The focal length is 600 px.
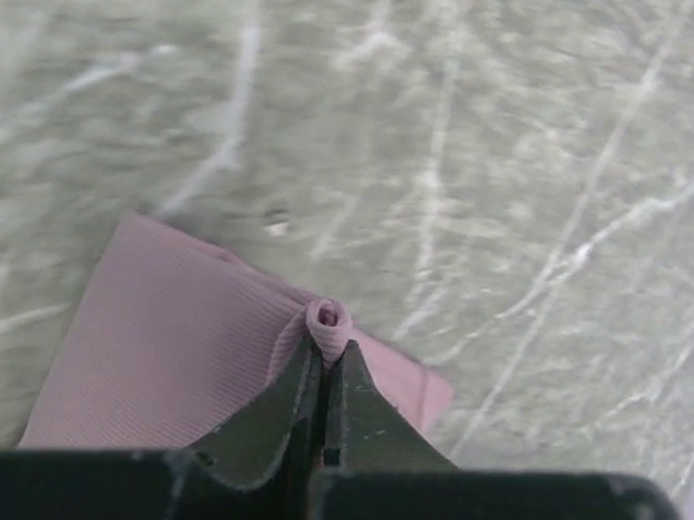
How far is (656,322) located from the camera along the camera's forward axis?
49.4 centimetres

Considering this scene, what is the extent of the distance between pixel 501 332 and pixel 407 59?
0.188 metres

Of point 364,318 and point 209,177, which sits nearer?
point 209,177

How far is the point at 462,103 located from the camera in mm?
310

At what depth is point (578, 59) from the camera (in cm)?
34.5

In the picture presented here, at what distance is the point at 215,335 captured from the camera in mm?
183

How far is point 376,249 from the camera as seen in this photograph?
1.016ft

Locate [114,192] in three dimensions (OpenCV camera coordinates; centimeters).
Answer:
(-8.9, -2.6, 23.2)

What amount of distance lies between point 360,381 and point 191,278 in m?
0.098

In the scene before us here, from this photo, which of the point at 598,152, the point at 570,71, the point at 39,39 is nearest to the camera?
the point at 39,39

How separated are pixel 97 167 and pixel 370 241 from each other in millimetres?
134

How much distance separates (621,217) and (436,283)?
0.549ft

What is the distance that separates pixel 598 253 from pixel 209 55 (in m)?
0.302

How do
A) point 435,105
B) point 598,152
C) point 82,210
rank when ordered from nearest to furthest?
point 82,210 → point 435,105 → point 598,152

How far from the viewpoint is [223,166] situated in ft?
0.826

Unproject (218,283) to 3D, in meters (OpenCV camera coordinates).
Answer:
(-0.040, 0.007, 0.187)

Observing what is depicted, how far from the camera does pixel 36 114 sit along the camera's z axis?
21.0 centimetres

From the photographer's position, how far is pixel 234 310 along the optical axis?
0.181 meters

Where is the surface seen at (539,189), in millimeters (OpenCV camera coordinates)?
(117, -43, 362)

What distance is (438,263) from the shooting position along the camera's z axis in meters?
0.336

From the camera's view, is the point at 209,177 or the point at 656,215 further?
the point at 656,215

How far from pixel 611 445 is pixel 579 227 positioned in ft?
0.780

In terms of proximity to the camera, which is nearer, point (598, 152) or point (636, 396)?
point (598, 152)
